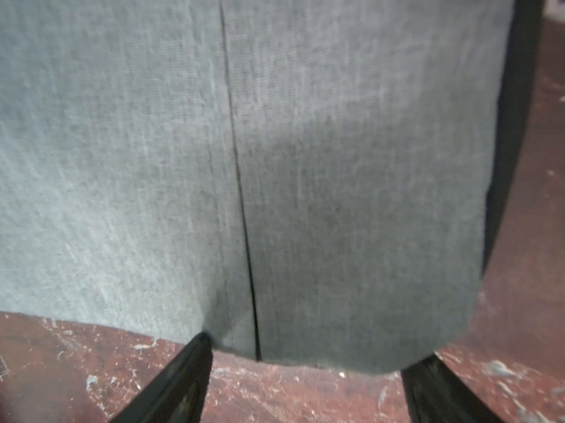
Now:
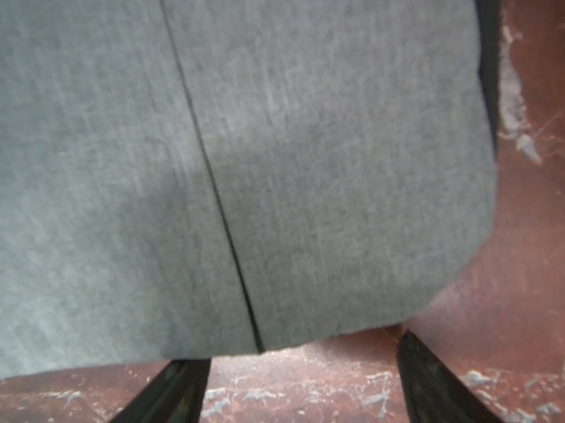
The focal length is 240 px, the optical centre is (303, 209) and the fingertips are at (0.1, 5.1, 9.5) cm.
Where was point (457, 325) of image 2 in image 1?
[492, 307]
